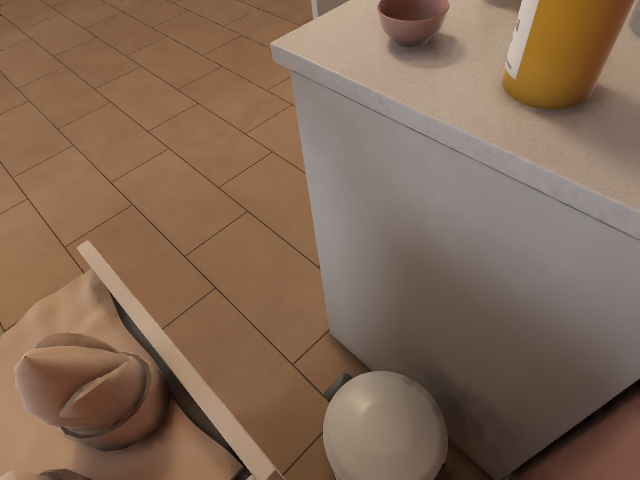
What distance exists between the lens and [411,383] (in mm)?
855

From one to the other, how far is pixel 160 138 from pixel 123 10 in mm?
1641

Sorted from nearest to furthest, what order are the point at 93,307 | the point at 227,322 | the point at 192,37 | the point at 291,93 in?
1. the point at 93,307
2. the point at 227,322
3. the point at 291,93
4. the point at 192,37

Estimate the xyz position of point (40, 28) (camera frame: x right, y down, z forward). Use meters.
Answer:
(-1.945, -1.472, 2.946)

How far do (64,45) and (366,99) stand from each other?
2.990 m

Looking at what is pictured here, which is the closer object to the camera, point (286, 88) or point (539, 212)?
point (539, 212)

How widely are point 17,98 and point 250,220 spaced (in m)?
1.761

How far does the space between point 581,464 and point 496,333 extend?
0.194 m

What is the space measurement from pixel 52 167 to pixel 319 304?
57.91 inches

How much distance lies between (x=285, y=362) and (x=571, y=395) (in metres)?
0.824

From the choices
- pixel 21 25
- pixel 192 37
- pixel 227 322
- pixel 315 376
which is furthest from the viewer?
pixel 21 25

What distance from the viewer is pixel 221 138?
1.988 m

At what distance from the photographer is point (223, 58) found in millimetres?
2459

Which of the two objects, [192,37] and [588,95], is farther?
[192,37]

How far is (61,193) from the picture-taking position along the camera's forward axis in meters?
1.843

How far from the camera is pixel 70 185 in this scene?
187.1cm

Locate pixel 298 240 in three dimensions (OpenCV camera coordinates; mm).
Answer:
(-79, 2, 1564)

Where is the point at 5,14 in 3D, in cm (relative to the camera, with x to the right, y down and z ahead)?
(-234.7, -168.3, 315.8)

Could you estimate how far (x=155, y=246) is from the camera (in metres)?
1.606

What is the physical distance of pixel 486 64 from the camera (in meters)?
0.545

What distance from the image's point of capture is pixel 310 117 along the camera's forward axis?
672 millimetres

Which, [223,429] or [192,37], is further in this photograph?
[192,37]

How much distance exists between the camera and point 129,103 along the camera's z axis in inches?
88.43
